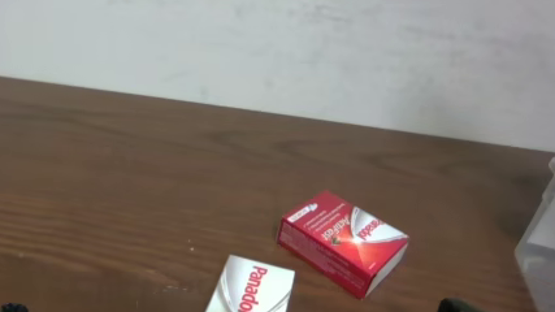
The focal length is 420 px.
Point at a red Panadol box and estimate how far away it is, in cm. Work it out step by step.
Pixel: (351, 245)
Endpoints: (298, 208), (389, 271)
Span in the image = sqrt((389 - 298)^2 + (271 - 208)^2) = 111 px
True span ≈ 8.8 cm
Distance = focal length * true span / span in the image = 420 * 8.8 / 111 = 33.3 cm
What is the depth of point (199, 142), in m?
0.517
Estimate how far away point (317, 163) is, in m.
0.505
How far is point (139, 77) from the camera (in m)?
0.601
